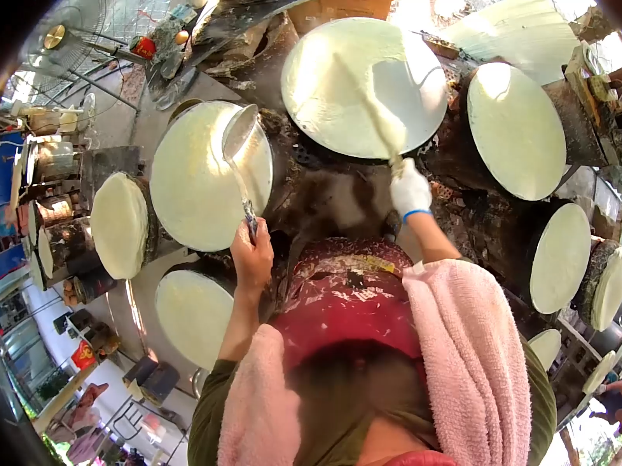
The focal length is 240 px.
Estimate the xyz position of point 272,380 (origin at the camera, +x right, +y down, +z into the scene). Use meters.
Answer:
(-0.034, 0.123, 0.172)

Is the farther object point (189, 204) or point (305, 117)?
point (189, 204)

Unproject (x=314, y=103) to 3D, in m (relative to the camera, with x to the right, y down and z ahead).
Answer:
(0.003, -0.292, 0.482)

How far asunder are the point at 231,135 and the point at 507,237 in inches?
35.08

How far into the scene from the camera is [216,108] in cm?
50.5

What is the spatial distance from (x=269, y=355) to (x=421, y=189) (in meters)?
0.402

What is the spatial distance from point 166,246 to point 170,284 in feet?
0.809

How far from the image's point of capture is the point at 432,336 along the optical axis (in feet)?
0.628

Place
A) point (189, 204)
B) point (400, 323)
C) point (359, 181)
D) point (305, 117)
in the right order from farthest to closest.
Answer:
point (359, 181) > point (189, 204) > point (305, 117) > point (400, 323)

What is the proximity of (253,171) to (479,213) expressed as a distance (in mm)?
923

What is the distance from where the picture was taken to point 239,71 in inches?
23.91

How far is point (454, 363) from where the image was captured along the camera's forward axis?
0.156 metres

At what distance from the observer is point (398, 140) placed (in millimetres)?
461

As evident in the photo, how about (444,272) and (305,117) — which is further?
(305,117)

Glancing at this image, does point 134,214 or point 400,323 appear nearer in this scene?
point 400,323

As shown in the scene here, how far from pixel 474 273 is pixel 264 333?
27.0 cm

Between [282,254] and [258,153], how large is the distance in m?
0.621

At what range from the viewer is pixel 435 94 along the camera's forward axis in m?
0.435

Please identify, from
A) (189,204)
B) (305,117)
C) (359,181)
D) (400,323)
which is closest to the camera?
(400,323)

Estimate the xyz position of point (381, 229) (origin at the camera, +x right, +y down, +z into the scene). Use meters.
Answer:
(0.399, -0.022, 1.321)

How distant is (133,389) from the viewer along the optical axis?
1517mm

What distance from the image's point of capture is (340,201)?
1307 mm

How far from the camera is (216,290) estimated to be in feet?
2.005
